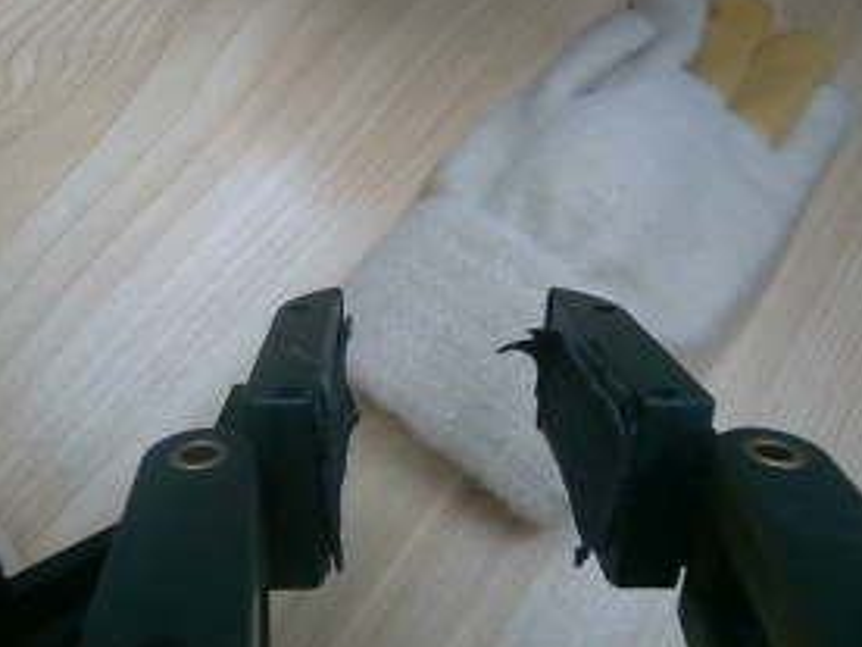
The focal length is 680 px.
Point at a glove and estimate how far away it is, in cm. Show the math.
Pixel: (613, 195)
Edges: (471, 133), (716, 337)
Size in the image = √((716 - 471)² + (337 - 133)²) = 319 px
Actual size ≈ 8.8 cm
Distance from the camera = focal length × actual size / size in the image = 680 × 8.8 / 319 = 18.8 cm
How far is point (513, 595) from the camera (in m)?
0.149
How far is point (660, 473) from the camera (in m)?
0.080
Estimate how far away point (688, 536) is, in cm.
8.1
